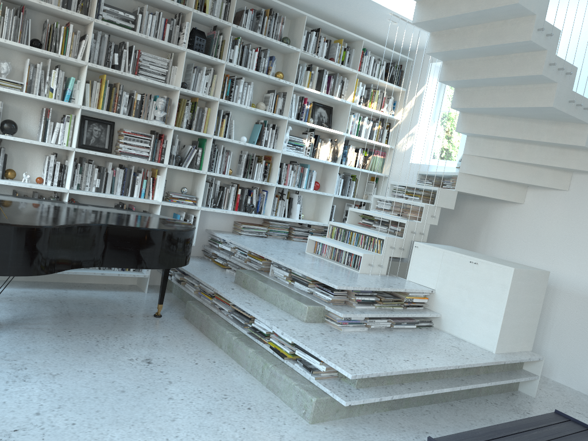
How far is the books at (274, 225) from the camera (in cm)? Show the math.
Edge pixels: (262, 223), (289, 226)
Real size ≈ 31.6 cm
Size in pixels = √((289 - 262)² + (226 - 223)²) = 27 px
Focal length ≈ 510 px
Depth = focal length · real size / size in pixels = 510 · 31.6 / 27 = 596.9 cm
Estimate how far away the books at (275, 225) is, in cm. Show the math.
Edge pixels: (262, 223), (289, 226)
Real size ≈ 31.5 cm
Size in pixels = √((289 - 262)² + (226 - 223)²) = 27 px
Depth = focal length · real size / size in pixels = 510 · 31.5 / 27 = 595.0 cm
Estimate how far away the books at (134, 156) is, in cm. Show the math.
Edge pixels: (115, 152), (148, 158)
Real size ≈ 32.7 cm
Size in pixels = √((148 - 115)² + (158 - 152)²) = 34 px
Depth = focal length · real size / size in pixels = 510 · 32.7 / 34 = 490.5 cm
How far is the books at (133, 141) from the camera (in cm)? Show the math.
Edge pixels: (118, 138), (149, 144)
Real size ≈ 29.8 cm
Size in pixels = √((149 - 118)² + (144 - 138)²) = 32 px
Depth = focal length · real size / size in pixels = 510 · 29.8 / 32 = 474.9 cm
